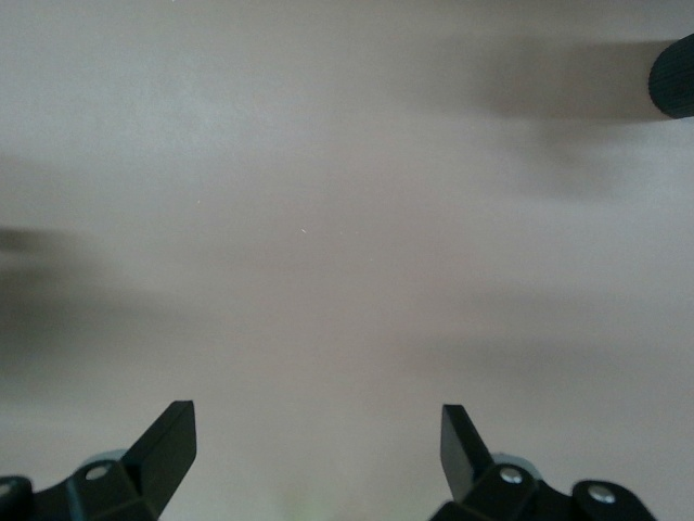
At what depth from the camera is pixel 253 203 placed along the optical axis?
1.893 ft

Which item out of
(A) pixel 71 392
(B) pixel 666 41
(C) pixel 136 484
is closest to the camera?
(C) pixel 136 484

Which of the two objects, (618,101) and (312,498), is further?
(312,498)

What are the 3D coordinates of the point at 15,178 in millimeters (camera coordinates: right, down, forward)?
(-467, -117, 581)

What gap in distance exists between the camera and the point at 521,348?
0.60 metres

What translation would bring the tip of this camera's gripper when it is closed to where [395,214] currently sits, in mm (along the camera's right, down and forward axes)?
(73, -125, 410)

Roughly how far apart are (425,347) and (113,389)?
476 mm

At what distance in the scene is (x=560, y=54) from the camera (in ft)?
1.74

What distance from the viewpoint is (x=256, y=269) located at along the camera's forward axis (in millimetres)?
593

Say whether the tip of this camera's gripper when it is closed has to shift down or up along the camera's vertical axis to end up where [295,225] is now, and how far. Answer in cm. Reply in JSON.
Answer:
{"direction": "up", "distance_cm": 11.1}

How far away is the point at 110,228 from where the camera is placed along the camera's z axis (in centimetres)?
59.0

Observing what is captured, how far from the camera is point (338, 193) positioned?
571 millimetres

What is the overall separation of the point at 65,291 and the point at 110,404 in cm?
18.4

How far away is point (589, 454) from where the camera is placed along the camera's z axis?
0.63 m

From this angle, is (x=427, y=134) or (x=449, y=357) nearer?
(x=427, y=134)

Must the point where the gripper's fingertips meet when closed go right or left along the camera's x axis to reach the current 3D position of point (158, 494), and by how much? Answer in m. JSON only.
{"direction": "left", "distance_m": 0.045}

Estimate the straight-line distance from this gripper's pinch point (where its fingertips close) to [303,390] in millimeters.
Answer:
482

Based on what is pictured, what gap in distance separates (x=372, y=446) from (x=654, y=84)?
2.044 feet

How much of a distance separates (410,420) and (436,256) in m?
0.25

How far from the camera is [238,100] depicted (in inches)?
21.78

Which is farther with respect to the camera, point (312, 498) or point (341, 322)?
point (312, 498)

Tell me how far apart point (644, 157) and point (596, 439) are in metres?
0.41

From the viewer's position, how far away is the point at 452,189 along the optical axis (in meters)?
0.56

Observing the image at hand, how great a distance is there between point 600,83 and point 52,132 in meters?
0.73

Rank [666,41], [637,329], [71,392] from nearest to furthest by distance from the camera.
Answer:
[666,41]
[637,329]
[71,392]

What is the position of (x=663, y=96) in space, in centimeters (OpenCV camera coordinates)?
(38.6, -20.5, 51.2)

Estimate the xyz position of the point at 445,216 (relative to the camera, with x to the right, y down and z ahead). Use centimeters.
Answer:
(13.0, -6.2, 57.2)
